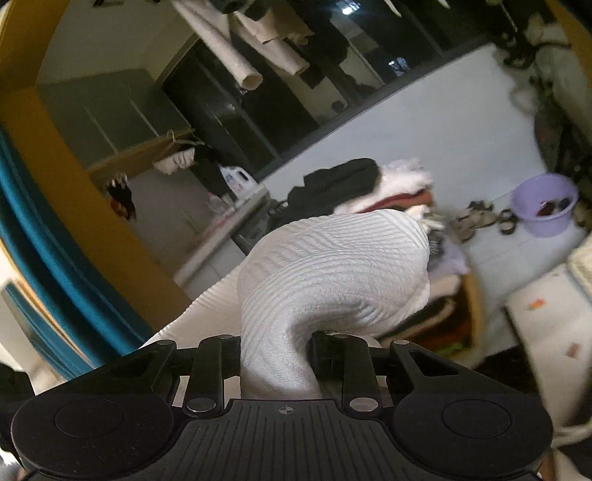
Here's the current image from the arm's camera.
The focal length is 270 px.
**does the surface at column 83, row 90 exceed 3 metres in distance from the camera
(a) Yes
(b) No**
b

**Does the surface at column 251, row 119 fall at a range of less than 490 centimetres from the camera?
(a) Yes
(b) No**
a

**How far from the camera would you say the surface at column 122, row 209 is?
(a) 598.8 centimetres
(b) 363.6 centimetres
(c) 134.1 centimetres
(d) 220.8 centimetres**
c

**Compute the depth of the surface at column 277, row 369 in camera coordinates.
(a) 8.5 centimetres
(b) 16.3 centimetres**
a

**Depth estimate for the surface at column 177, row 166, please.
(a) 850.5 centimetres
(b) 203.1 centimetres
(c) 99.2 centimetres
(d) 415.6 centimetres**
b

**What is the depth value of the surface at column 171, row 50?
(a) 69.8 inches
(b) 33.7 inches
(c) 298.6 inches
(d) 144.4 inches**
a

